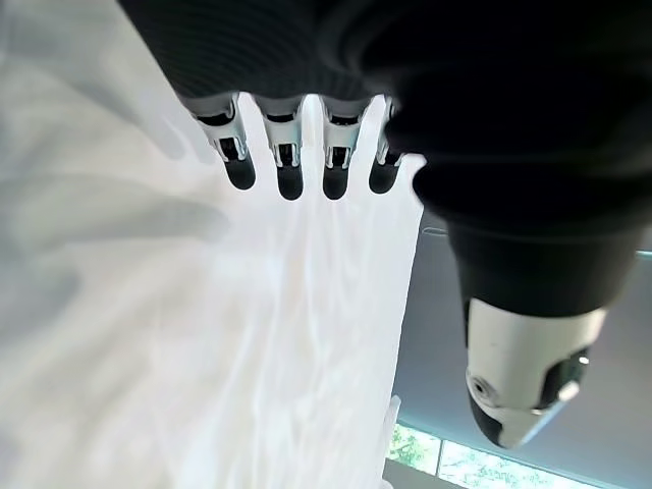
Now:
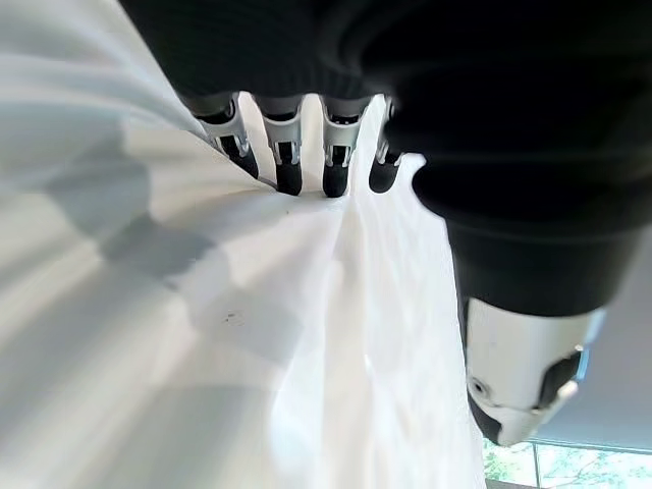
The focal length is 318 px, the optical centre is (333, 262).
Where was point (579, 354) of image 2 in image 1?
on the gripper
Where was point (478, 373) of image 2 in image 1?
on the gripper
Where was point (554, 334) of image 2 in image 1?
on the gripper
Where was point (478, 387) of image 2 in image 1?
on the gripper
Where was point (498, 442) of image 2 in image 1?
on the gripper
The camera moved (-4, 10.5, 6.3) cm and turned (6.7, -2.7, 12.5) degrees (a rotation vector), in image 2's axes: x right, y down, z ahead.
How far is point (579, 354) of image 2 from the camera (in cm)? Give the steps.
In image 1: it moves with the camera, so can't triangulate
Depth by eye: about 6.6 cm
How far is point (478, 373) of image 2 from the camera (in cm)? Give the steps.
In image 1: it moves with the camera, so can't triangulate
Depth by eye: about 7.9 cm
